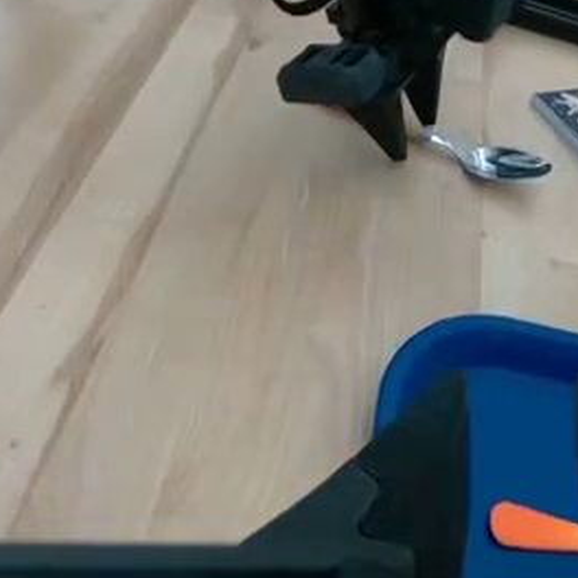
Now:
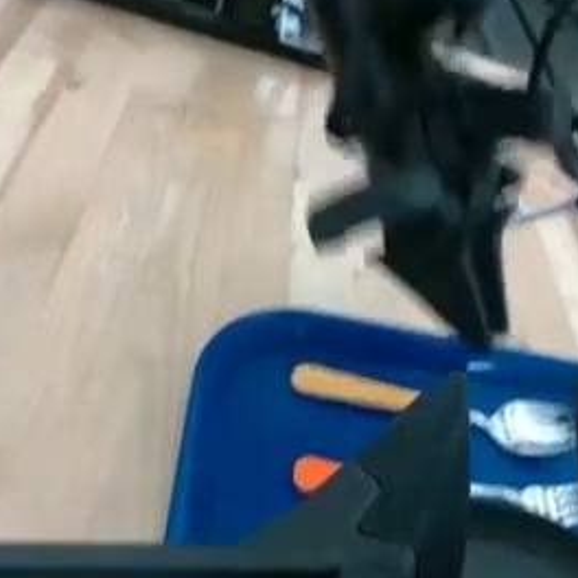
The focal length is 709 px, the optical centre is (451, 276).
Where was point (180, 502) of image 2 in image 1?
hidden
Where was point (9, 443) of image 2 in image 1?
[191, 456]
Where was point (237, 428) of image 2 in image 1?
hidden
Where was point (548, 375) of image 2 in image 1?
out of view
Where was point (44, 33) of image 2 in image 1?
out of view
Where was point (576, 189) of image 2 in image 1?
out of view
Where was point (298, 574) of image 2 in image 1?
on the gripper
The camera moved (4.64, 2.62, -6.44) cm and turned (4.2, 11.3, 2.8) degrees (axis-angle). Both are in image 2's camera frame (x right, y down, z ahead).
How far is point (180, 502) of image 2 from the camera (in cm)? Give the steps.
Same point in image 1: hidden, so can't triangulate
Depth by eye ≈ 32.7 cm
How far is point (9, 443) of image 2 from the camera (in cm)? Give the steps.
Same point in image 1: (191, 456)
Lens distortion: small
Corrected for the turn = (191, 456) rotated by (-4.2, -11.3, -2.8) degrees = (21, 552)
Shift in y = 552 - 443 = 109 px
Pixels from centre = 552 - 276 = 276 px
Depth = (focal length * move down - pixels from centre * move ahead) / shift = (709 * 2.62 - 276 * (-6.44)) / 109 = (1857.58 - (-1777.44)) / 109 = 3635.02 / 109 = 33.3 cm
